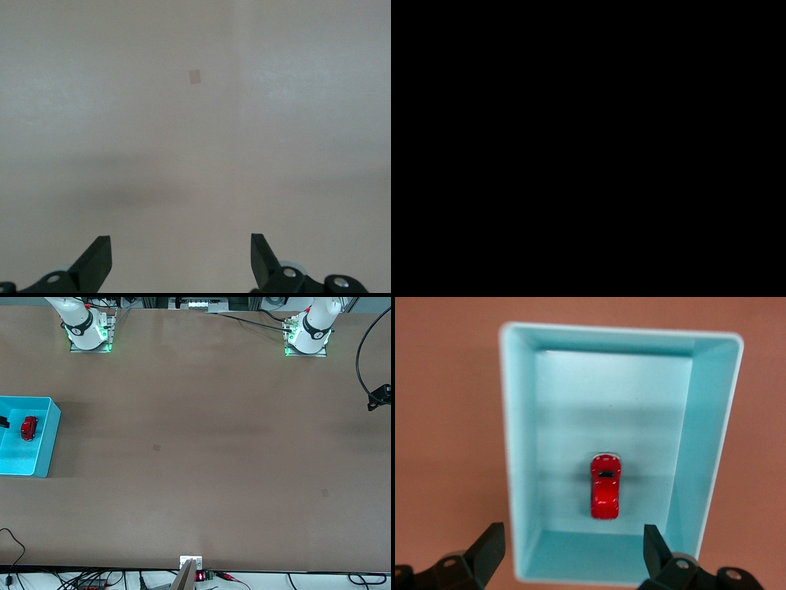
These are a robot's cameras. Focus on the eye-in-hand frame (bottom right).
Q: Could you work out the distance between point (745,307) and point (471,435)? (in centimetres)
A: 43.0 cm
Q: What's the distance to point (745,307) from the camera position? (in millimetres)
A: 312 mm
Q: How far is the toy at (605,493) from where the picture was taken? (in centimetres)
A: 34.3 cm
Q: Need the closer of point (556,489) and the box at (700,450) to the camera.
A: the box at (700,450)
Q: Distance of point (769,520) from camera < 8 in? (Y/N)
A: N
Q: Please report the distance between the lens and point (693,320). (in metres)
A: 0.317 m
